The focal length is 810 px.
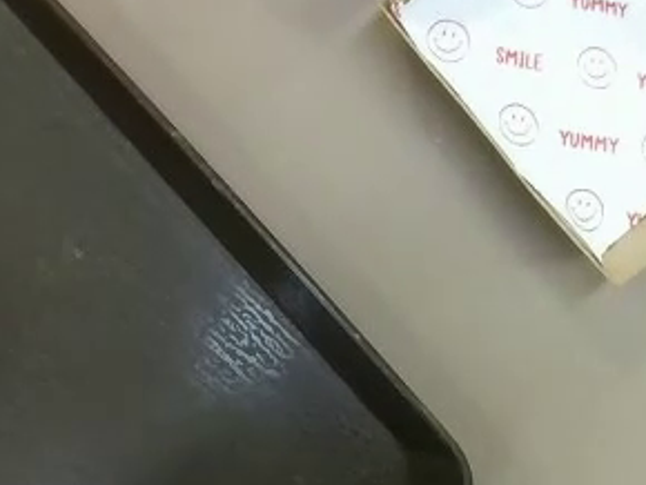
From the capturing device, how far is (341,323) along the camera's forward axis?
0.297 meters

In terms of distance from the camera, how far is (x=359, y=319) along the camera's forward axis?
326 mm

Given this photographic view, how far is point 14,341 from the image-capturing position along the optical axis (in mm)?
323

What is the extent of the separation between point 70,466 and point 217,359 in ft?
0.262

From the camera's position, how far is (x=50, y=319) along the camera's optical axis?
0.323 meters

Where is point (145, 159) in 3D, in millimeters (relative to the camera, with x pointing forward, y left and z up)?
(323, 71, 35)

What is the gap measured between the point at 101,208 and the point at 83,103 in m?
0.045

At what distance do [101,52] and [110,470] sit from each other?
0.563 feet

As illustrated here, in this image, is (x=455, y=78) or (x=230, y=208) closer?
(x=230, y=208)

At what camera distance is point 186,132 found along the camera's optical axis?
0.328 m

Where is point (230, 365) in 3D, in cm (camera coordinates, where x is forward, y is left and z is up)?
(32.2, 3.7, -5.0)

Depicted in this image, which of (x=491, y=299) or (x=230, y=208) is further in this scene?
(x=491, y=299)

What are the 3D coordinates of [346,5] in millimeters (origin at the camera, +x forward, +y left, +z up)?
(329, -10, 100)

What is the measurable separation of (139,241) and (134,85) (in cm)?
6.4

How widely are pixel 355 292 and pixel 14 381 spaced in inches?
5.88

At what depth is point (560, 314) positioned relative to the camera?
1.063 feet

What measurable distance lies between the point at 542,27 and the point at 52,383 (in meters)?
0.255

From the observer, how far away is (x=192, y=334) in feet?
1.056

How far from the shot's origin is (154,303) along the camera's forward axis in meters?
0.322

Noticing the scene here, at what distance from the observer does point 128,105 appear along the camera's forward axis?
31.0cm
